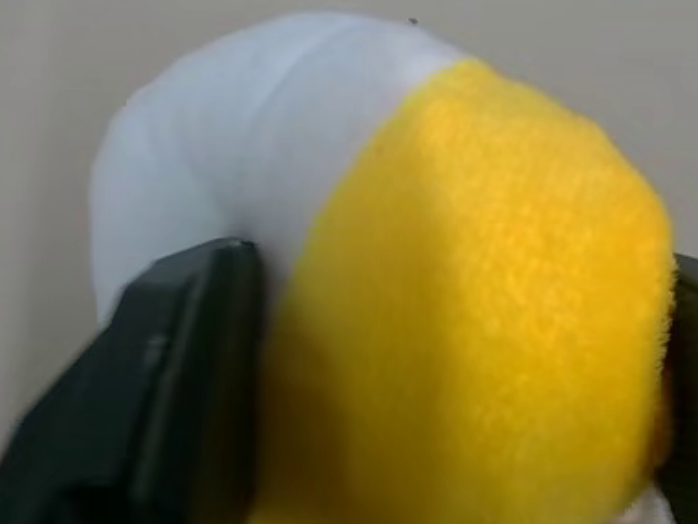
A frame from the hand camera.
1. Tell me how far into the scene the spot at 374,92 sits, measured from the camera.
Approximately 8.1cm.
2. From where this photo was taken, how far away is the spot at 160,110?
Approximately 10.3cm.
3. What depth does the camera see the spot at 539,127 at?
Approximately 7.6cm.
